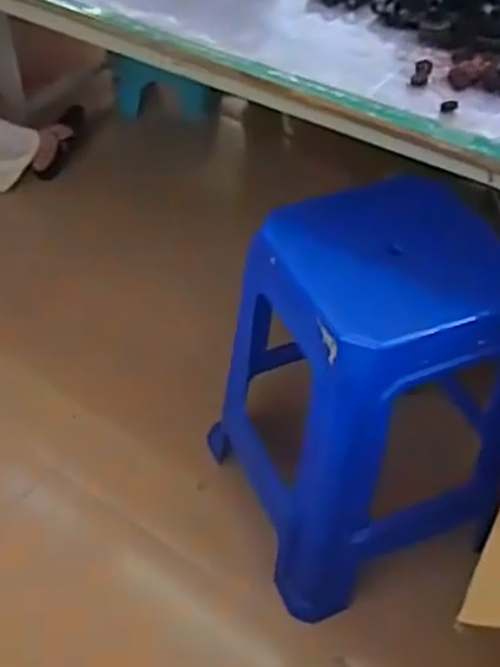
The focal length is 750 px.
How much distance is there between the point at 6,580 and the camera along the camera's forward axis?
2152mm

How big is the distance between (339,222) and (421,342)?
220 millimetres

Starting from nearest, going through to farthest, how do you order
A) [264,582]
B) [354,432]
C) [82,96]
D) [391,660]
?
1. [354,432]
2. [391,660]
3. [264,582]
4. [82,96]

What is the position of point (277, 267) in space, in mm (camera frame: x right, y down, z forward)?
(35, -88, 991)

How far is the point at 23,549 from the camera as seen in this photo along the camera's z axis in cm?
221.9

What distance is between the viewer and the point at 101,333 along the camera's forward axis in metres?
2.400

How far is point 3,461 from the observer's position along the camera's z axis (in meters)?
2.170

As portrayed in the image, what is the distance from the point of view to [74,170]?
216.6cm

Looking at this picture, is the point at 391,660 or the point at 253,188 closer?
the point at 391,660

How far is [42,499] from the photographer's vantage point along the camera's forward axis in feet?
7.485

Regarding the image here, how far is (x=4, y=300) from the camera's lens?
2113mm

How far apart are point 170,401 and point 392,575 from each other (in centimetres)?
150.5

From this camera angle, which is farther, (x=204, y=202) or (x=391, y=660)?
(x=204, y=202)

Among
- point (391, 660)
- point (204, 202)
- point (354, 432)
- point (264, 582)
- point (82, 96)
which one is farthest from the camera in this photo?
point (204, 202)

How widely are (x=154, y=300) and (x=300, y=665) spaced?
1.506 metres

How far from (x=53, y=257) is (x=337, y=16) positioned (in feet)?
4.524

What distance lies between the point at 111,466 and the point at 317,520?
142.2 centimetres

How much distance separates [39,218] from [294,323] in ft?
4.472

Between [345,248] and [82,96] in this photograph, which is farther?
[82,96]

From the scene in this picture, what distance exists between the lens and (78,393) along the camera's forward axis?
7.720ft

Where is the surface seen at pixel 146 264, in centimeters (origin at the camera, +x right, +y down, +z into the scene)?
(-33.7, -22.5, 242.3)

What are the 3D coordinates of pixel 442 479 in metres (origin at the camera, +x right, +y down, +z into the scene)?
(0.354, 0.268, 1.407)

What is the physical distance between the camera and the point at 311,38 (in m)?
1.025
